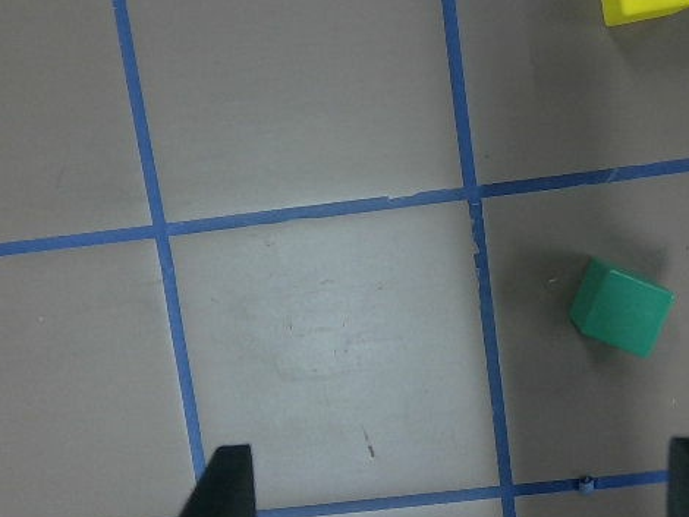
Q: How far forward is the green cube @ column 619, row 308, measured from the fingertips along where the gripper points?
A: Roughly 30.1 centimeters.
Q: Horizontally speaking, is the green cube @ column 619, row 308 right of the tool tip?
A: Yes.
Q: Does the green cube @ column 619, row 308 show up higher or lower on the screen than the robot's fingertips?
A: Higher.
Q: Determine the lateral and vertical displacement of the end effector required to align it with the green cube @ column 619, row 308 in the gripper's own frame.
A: Right 13.3 centimeters / down 4.2 centimeters.
